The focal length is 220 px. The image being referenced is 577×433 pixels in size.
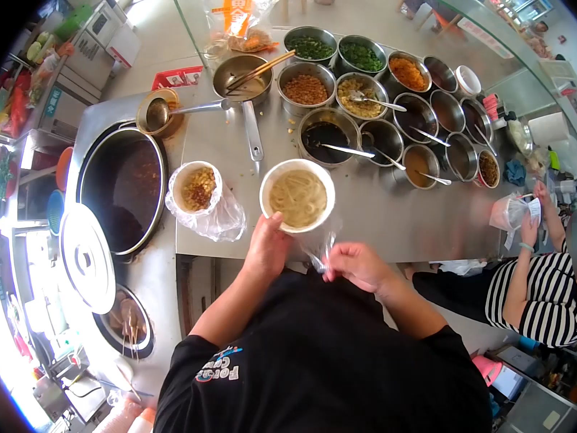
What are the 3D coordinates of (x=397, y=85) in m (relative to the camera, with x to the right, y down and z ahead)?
(0.331, -0.412, 0.547)

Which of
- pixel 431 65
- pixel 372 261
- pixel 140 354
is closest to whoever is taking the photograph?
pixel 372 261

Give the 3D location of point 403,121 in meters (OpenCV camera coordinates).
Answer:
(0.365, -0.310, 0.600)

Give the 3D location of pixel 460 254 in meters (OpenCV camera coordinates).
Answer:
(0.787, 0.170, 0.788)

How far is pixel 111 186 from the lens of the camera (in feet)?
2.160

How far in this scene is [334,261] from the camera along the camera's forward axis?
35.5 cm

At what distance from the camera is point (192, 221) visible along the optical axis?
0.464 m

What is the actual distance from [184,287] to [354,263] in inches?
29.11

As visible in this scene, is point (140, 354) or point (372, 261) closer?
point (372, 261)

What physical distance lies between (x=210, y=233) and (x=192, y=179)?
0.449 feet

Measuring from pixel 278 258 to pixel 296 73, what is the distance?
1.607ft

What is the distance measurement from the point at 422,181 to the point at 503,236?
536mm

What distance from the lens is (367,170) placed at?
26.01 inches

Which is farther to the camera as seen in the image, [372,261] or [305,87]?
[305,87]

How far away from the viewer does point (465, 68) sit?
473 mm

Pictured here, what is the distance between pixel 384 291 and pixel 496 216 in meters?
0.664

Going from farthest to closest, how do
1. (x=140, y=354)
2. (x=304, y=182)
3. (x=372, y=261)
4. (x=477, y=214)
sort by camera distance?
(x=477, y=214) → (x=140, y=354) → (x=304, y=182) → (x=372, y=261)

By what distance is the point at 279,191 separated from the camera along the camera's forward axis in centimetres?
42.0

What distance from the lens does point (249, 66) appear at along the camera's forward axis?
523 mm

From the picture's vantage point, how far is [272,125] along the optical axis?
66.1 centimetres

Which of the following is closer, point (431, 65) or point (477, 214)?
point (431, 65)

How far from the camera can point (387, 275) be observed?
342mm

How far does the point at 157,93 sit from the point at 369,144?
665 mm
